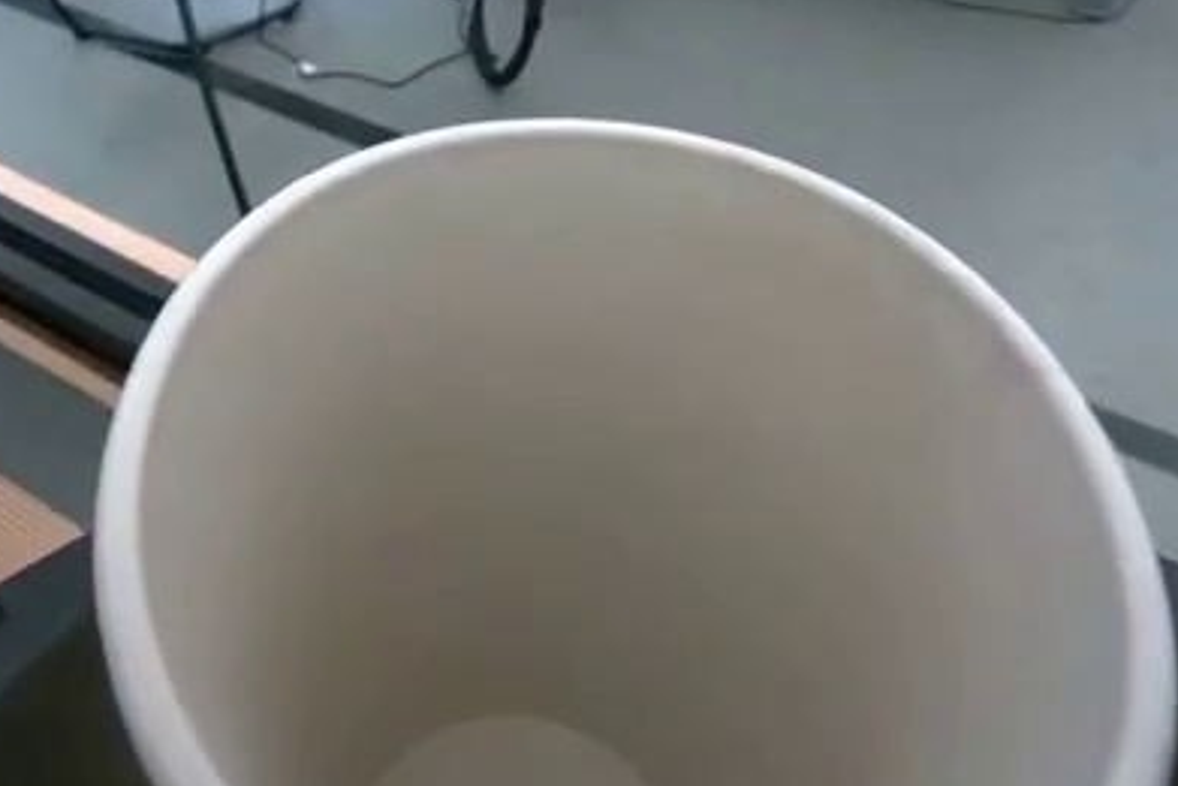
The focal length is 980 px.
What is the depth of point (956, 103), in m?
1.829
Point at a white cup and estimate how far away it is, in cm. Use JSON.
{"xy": [637, 480], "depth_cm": 12.8}
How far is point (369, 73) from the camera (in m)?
1.909
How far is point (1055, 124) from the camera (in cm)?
179.4
